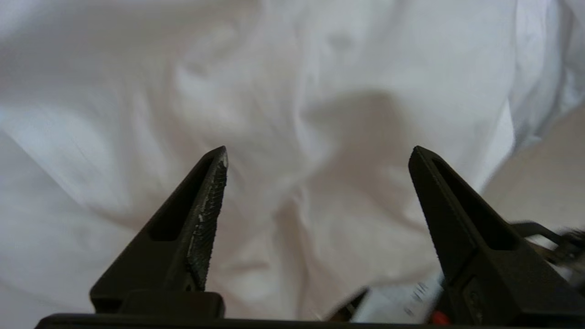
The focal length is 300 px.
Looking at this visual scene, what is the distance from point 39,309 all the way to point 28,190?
83 mm

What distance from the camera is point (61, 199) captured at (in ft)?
0.696

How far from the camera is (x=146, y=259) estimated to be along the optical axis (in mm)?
75

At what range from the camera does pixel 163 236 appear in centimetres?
8.7

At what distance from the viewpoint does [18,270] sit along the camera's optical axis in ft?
0.653

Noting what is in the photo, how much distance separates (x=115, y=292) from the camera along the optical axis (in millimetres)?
67

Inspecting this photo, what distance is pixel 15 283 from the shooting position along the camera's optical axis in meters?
0.199

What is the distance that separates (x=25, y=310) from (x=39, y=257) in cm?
3.7

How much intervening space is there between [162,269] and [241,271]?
0.160 meters

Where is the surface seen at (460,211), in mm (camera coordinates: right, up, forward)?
(53, -13, 94)

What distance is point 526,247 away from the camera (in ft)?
0.267

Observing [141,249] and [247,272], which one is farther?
[247,272]

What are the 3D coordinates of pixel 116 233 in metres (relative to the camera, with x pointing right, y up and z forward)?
(-0.128, -0.045, 0.214)

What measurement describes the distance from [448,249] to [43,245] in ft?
0.814

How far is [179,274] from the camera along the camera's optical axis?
0.076 m

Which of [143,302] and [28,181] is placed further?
[28,181]

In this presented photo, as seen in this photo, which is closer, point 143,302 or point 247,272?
point 143,302

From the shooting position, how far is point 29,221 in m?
0.205

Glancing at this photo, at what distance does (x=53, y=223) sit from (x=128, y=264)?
18.5 cm

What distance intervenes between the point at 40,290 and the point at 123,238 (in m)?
0.060

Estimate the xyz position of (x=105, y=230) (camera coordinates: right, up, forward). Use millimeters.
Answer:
(-135, -42, 213)
